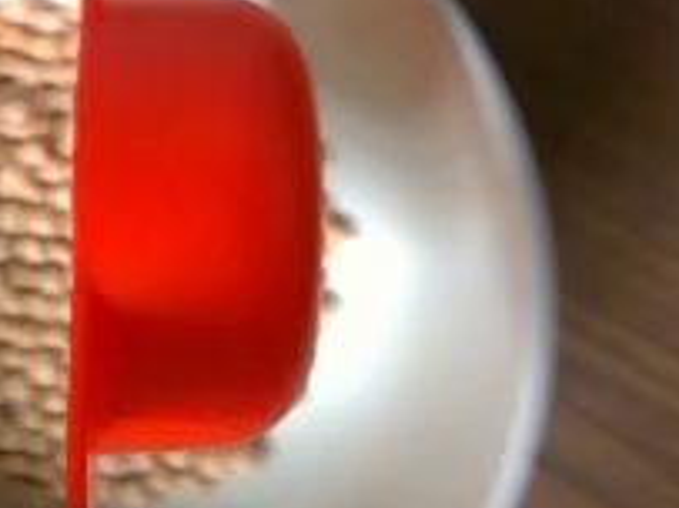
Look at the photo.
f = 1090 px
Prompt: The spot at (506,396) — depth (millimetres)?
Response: Around 175 mm.

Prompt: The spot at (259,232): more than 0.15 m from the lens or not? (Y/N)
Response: N.

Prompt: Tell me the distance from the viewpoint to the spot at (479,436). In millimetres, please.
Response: Around 181 mm.

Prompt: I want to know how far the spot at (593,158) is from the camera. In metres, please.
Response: Around 0.271 m.

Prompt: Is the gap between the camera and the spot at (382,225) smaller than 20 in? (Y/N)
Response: Y.

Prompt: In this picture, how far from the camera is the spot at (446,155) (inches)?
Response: Around 7.2 in.

